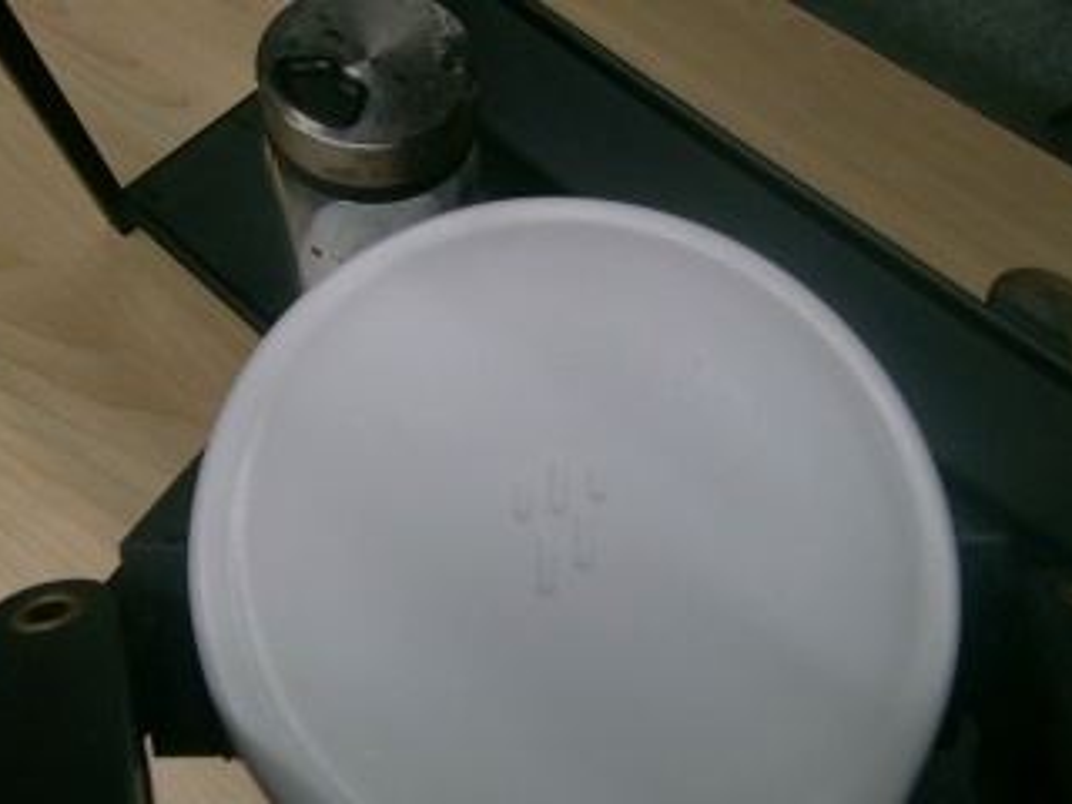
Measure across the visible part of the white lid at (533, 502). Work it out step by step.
Actual size ≈ 7.3 cm
Endpoints: (199, 502), (943, 502)
Apparent size = 943 - 199 = 744 px
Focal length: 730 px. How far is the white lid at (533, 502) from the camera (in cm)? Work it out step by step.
Distance from the camera = focal length × actual size / apparent size = 730 × 7.3 / 744 = 7.2 cm
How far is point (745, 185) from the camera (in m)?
0.31
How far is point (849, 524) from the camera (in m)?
0.07
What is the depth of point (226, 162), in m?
0.30
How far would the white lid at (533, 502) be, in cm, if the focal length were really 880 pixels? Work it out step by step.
Distance from the camera = focal length × actual size / apparent size = 880 × 7.3 / 744 = 8.6 cm
